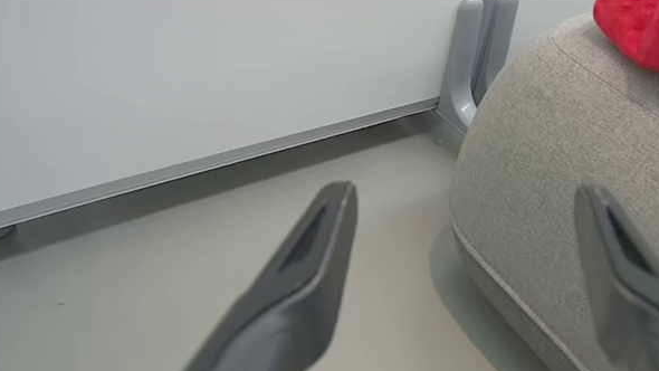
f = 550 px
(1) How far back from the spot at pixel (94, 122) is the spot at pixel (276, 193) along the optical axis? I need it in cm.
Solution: Along the optical axis, the spot at pixel (276, 193) is offset behind the spot at pixel (94, 122) by 16.2 cm.
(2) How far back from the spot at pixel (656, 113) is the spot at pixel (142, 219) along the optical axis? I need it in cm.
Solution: Along the optical axis, the spot at pixel (142, 219) is offset behind the spot at pixel (656, 113) by 33.6 cm.
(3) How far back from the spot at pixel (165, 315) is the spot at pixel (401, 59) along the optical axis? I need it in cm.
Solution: Along the optical axis, the spot at pixel (401, 59) is offset behind the spot at pixel (165, 315) by 12.2 cm.
